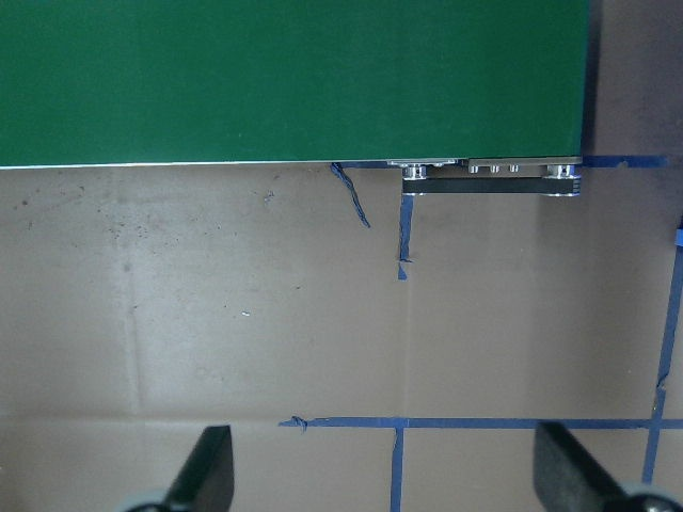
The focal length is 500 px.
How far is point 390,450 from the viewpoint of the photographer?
1.541ft

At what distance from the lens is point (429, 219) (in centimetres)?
42.5

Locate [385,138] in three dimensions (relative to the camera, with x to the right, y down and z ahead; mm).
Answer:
(29, -81, 341)

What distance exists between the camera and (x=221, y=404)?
0.46 meters

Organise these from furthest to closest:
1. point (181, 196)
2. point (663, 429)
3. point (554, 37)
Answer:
point (663, 429), point (181, 196), point (554, 37)

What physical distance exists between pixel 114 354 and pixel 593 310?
0.43m

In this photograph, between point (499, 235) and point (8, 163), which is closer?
point (8, 163)

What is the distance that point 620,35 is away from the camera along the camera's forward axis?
1.284 ft

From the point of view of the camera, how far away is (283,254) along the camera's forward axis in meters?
0.43

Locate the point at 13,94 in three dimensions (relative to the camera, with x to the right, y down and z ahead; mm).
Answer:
(-228, -112, 340)

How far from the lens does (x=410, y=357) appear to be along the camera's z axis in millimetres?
450

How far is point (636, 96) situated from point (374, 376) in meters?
0.32

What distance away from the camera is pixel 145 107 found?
0.34 metres

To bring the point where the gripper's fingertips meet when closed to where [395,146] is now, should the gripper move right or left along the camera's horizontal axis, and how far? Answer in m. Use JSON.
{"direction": "right", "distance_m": 0.024}

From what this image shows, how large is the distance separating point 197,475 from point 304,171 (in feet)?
1.07

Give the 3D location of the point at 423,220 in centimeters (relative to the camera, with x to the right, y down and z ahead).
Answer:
(6.8, -3.1, 42.5)

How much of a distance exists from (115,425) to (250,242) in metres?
0.22

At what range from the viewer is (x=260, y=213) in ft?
1.40

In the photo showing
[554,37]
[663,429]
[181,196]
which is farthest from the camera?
[663,429]

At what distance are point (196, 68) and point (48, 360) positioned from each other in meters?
0.31

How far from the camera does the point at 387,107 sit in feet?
1.11

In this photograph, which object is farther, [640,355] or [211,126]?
[640,355]

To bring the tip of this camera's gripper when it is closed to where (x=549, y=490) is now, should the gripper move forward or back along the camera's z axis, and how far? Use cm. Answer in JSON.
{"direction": "back", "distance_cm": 2.6}

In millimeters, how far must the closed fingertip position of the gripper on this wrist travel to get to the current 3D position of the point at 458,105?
248

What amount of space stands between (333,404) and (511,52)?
12.86 inches

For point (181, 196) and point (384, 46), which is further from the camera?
point (181, 196)

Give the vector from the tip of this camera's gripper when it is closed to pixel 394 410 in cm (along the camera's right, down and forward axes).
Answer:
(3.5, 8.5, 30.1)
